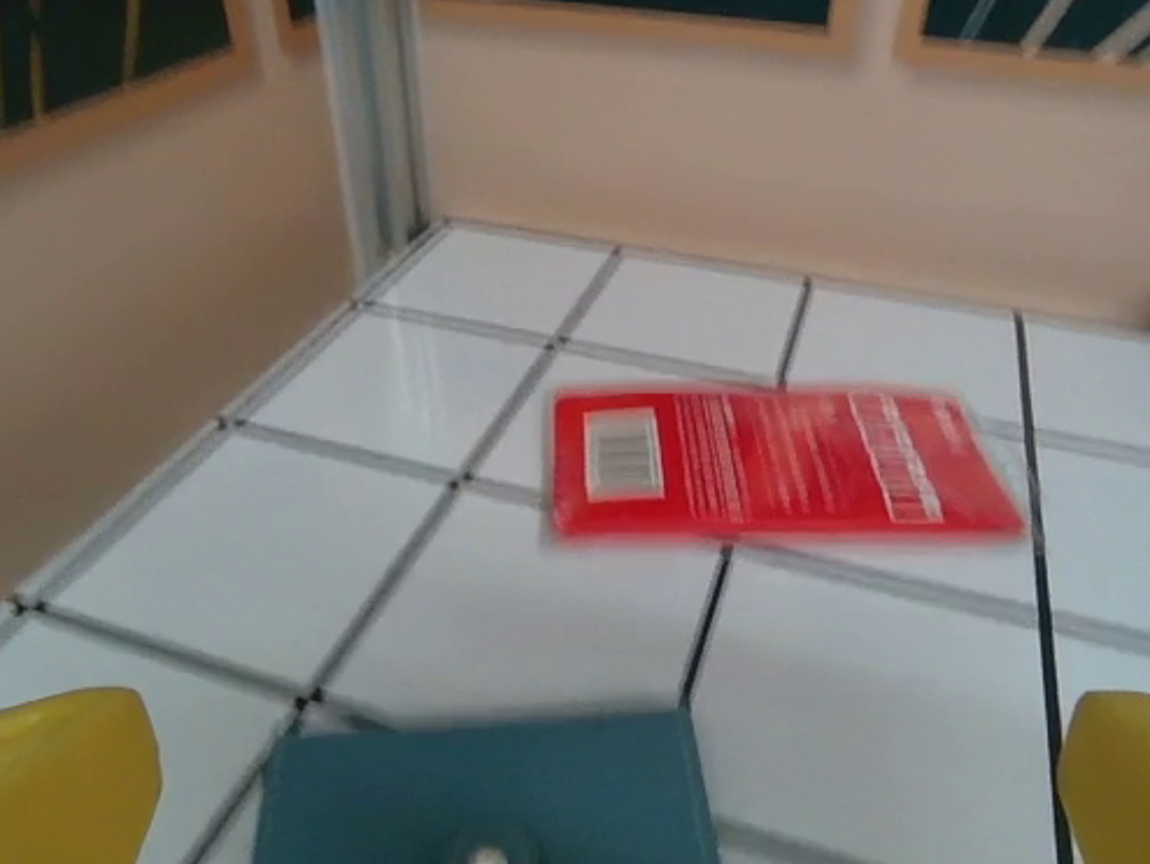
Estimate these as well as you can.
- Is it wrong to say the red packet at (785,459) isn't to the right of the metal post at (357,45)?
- Yes.
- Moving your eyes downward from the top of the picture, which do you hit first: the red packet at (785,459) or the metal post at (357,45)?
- The metal post.
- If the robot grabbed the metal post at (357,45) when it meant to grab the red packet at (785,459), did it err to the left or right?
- Left.
